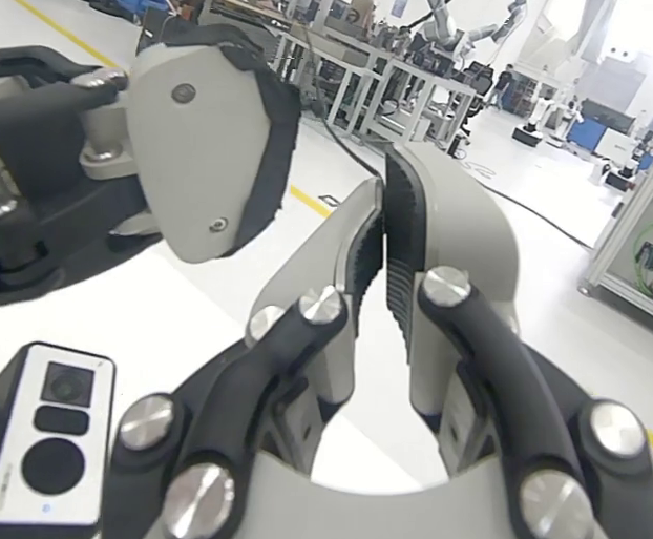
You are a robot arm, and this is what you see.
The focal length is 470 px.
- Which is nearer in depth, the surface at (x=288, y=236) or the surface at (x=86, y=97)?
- the surface at (x=86, y=97)
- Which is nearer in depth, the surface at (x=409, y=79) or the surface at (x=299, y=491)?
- the surface at (x=299, y=491)
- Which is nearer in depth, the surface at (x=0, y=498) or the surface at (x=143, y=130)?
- the surface at (x=143, y=130)
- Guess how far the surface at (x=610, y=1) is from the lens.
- 5.432m
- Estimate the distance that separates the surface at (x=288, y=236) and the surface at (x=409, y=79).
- 2.408m
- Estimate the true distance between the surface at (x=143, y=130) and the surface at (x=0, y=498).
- 0.115m
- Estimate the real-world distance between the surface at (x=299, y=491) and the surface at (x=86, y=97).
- 0.096m
